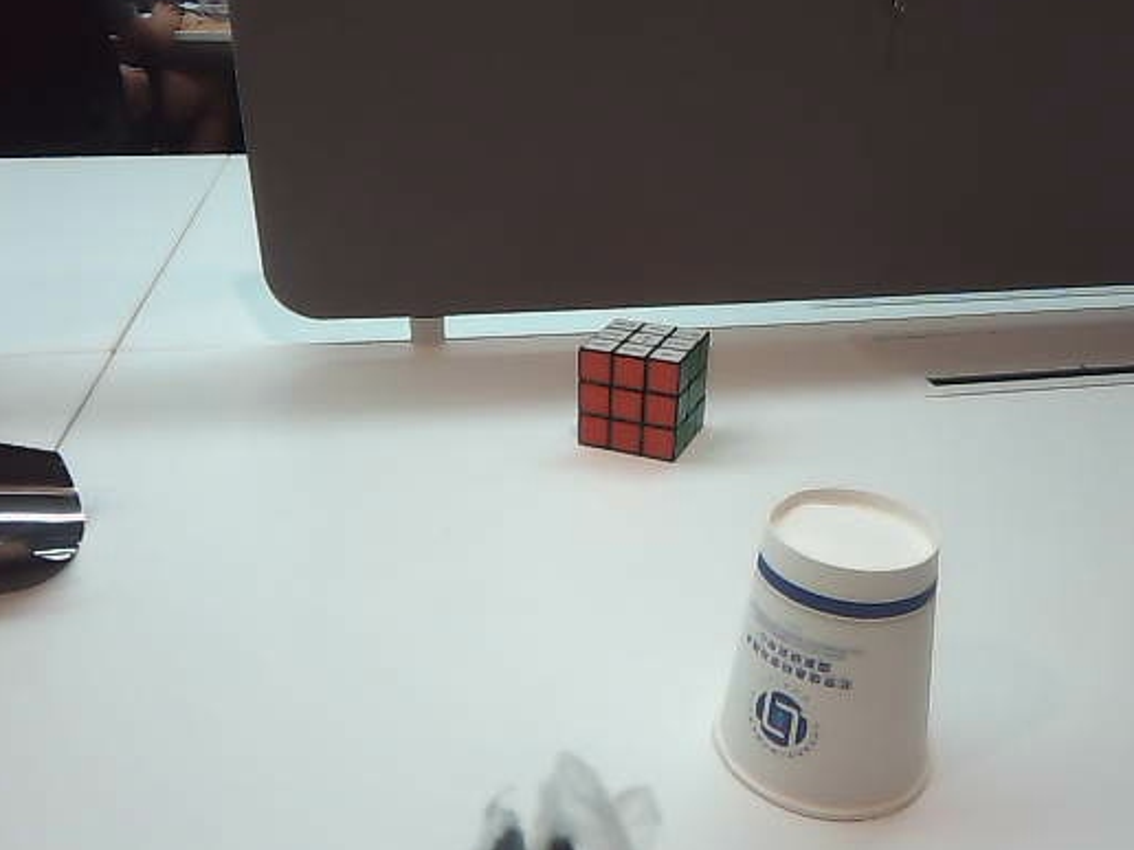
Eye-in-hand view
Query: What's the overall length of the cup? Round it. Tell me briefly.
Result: Around 10 cm, longest side.
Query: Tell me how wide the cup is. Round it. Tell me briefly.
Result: The cup: about 6 cm.
